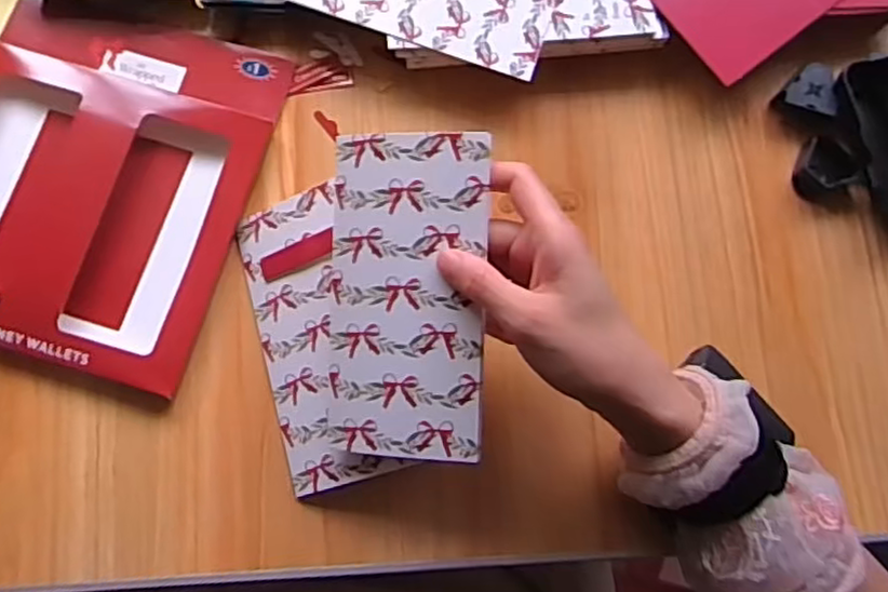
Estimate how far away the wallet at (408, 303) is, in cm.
38.7
